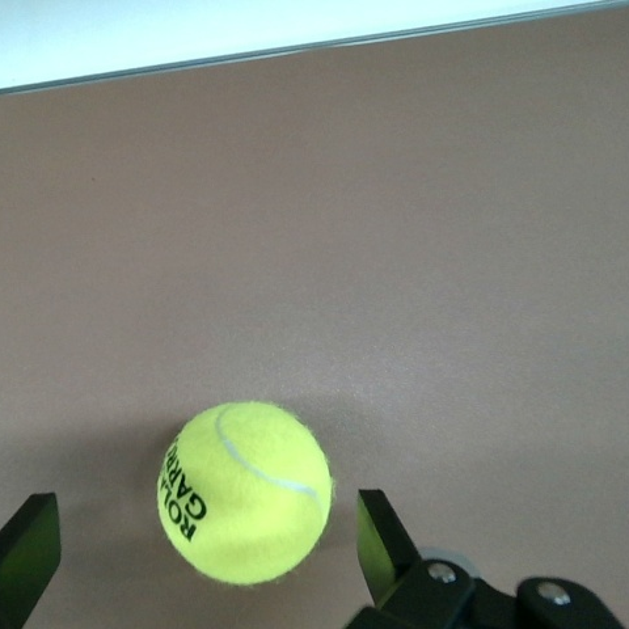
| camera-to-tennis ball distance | 17.9 centimetres |
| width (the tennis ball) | 6.7 centimetres |
